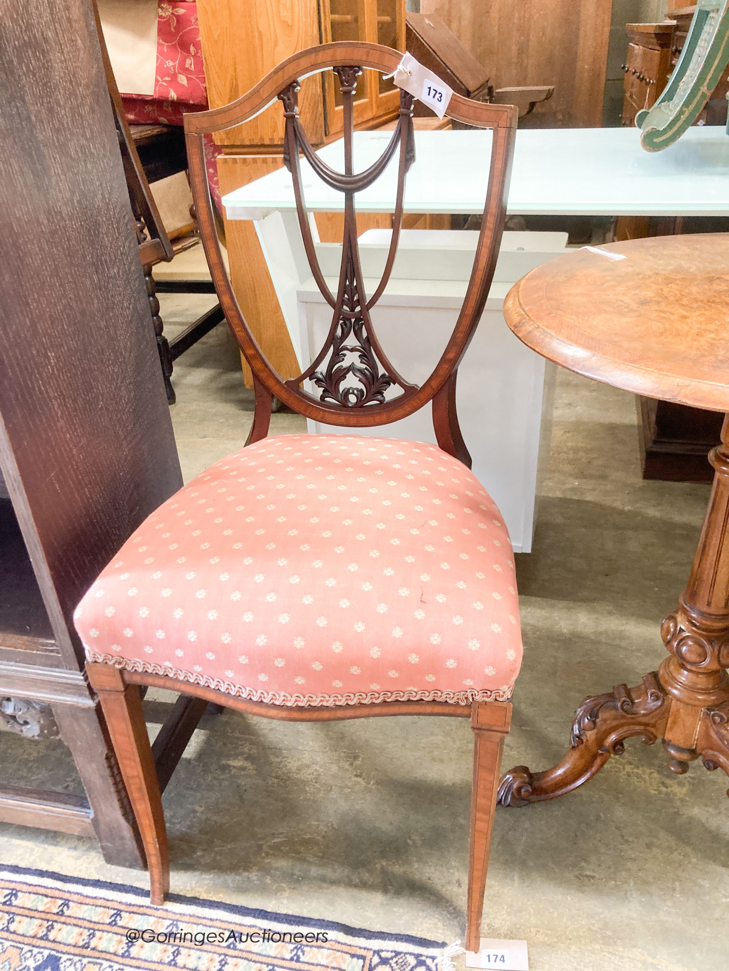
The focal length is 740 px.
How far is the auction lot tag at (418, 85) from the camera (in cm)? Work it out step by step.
Edges: (383, 76), (443, 118)
Actual span ≈ 9.3 cm
Span in the image = √((443 − 383)² + (118 − 76)²) = 73 px
Depth = focal length × actual span / span in the image = 740 × 9.3 / 73 = 94.3 cm
